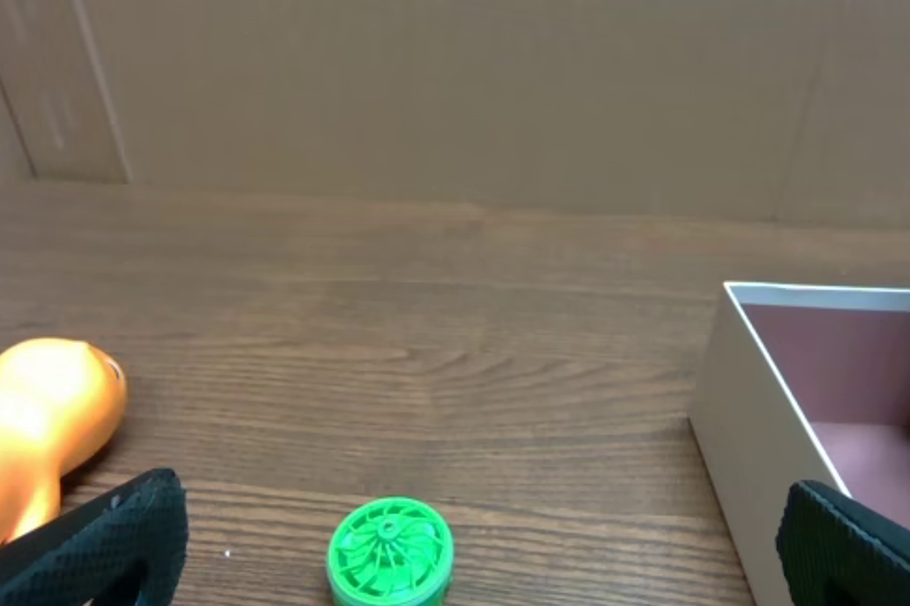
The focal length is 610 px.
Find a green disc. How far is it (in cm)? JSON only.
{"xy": [392, 554], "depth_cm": 24.3}
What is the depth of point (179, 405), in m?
0.350
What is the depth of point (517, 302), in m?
0.456
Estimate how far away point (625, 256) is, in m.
0.524
